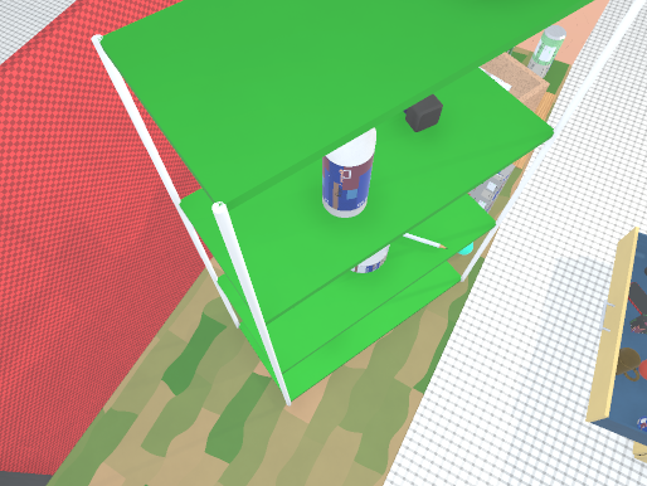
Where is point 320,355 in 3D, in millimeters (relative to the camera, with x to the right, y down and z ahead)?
(-7, 225, 957)

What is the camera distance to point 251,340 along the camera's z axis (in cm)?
97.0

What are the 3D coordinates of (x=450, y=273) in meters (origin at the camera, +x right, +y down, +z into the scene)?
(0.270, 0.067, 1.041)

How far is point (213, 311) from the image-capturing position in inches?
39.73

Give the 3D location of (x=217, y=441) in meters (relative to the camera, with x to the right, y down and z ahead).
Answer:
(-0.199, 0.371, 0.889)

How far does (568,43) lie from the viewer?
147.6 centimetres

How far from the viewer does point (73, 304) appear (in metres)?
1.106

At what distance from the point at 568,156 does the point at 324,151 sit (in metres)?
2.308

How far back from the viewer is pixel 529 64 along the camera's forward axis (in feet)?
4.286

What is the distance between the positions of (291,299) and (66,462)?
66.0cm

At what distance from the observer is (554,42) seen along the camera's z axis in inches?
47.73

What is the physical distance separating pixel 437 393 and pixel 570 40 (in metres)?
1.242

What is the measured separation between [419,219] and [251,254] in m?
0.199

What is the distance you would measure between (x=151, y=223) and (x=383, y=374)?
2.343 ft

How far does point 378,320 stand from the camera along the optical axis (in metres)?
0.992

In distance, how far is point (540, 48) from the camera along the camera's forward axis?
1.246 meters

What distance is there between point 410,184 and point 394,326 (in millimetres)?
466

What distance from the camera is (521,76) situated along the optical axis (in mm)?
1182
